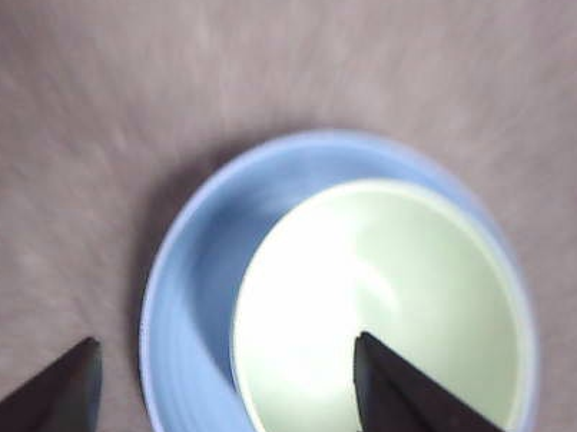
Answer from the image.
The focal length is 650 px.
<question>Do we move right or left to line up with the green bowl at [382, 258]?</question>
<answer>Right</answer>
<question>Compute the depth of the green bowl in camera coordinates. Answer in cm.</question>
<answer>Around 32.9 cm</answer>
